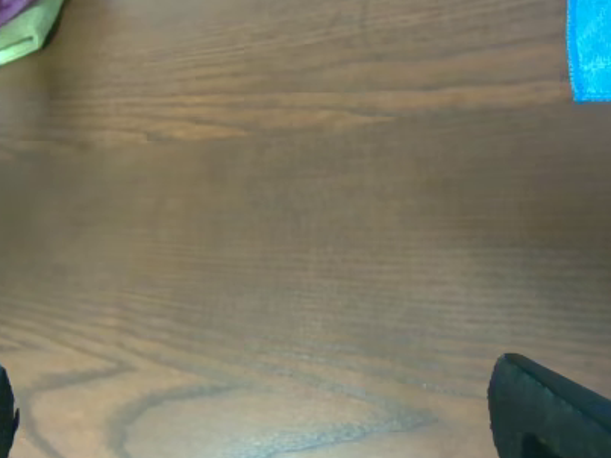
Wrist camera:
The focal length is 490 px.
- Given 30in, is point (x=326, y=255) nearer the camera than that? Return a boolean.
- true
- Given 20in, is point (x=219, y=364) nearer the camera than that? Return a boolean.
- true
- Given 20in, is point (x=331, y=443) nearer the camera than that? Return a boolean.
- true
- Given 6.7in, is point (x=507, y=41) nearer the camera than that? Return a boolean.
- false
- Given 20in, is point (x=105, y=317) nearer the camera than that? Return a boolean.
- true
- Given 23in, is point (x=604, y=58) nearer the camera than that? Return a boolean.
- true
